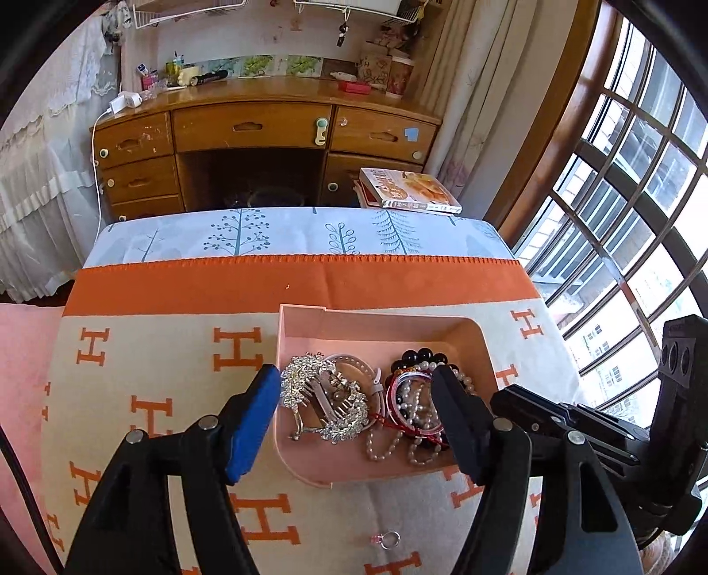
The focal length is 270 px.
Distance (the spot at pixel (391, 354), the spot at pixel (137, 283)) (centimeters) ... 28.7
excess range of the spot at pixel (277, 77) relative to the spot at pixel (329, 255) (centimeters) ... 51.3
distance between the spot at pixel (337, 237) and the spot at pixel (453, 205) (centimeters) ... 46.5
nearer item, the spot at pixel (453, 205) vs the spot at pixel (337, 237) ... spot at pixel (337, 237)
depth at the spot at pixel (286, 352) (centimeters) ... 22.7
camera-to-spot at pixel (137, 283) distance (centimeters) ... 23.7
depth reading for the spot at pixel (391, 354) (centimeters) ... 24.8
